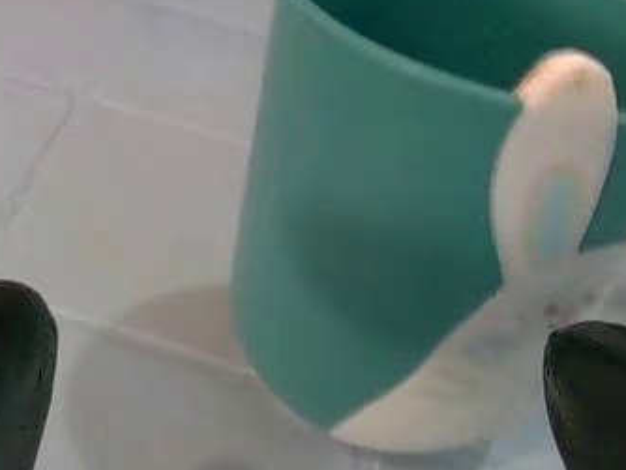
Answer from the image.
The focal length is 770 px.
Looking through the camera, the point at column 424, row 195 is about 12 cm away.
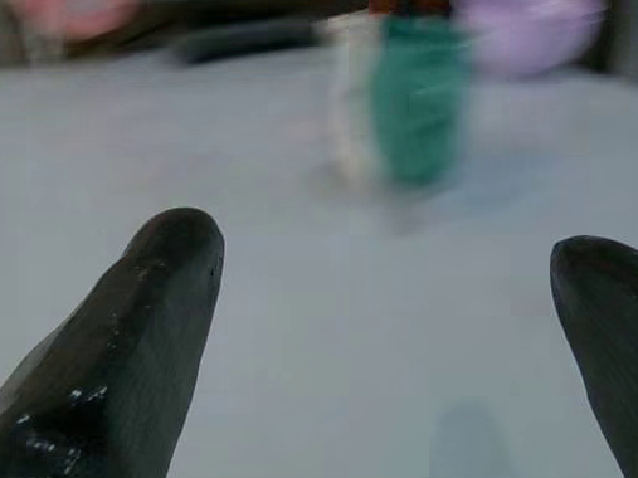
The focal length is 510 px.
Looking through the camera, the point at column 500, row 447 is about 17 cm away.
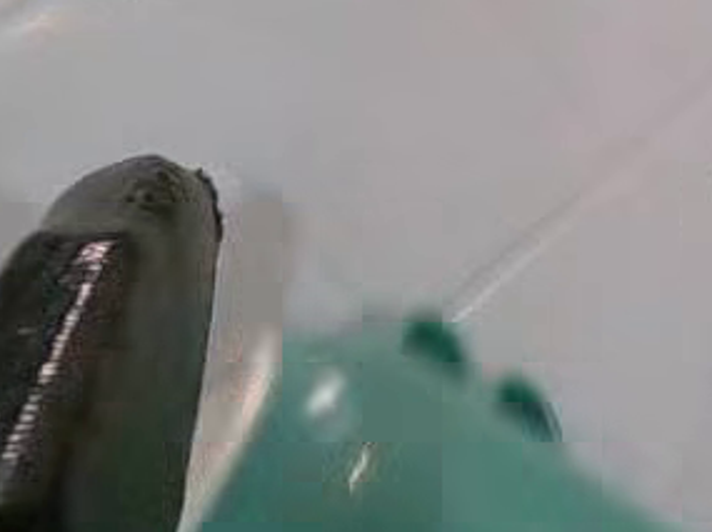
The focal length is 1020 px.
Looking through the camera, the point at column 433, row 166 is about 26 cm away.
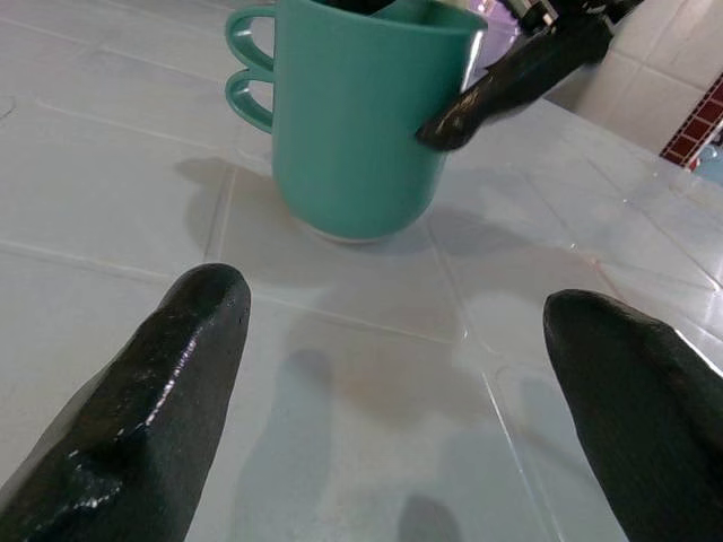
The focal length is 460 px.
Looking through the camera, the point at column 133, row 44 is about 34 cm away.
